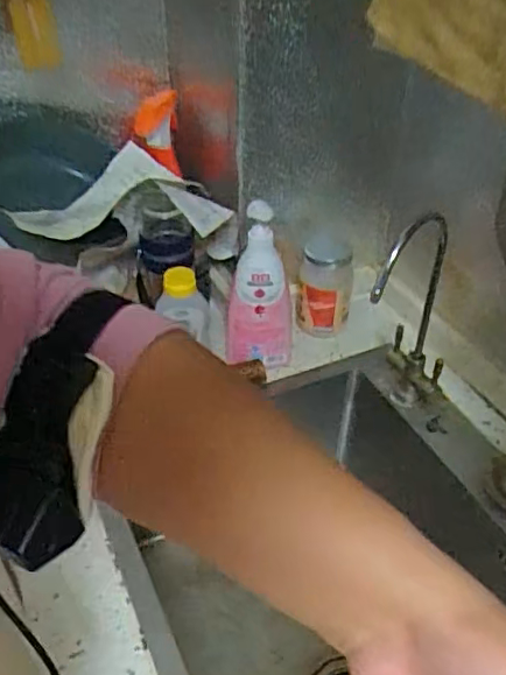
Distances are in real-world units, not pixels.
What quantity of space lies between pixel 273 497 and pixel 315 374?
1.990 ft

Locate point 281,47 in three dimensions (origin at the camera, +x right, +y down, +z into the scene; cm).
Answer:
(3.0, -30.4, 70.3)

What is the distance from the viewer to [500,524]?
67.2 centimetres

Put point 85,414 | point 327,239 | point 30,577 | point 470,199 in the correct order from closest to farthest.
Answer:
point 85,414, point 30,577, point 470,199, point 327,239

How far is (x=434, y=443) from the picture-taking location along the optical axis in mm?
779

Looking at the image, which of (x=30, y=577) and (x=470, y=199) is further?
(x=470, y=199)

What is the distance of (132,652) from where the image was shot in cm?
57.6

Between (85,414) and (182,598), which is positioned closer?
(85,414)

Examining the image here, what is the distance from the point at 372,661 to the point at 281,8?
67.1cm

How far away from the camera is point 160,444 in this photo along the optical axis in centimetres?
29.2

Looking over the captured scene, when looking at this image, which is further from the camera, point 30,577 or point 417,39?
point 30,577

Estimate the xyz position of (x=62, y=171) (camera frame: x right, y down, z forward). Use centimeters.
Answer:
(-26.9, -23.3, 94.2)

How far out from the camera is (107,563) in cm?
64.9

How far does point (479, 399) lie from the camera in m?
0.828

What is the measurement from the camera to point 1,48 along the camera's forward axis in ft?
2.653

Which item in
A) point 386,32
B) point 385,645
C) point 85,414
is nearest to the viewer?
point 385,645

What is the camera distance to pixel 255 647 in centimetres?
77.0

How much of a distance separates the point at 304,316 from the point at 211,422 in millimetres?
643

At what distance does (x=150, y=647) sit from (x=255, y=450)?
386 mm

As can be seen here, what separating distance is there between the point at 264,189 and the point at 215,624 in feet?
1.829

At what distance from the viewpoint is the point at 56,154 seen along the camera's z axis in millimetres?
924

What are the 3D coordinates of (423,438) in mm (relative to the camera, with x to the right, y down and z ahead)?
(208, 123, 786)

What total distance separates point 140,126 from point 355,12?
0.425 meters
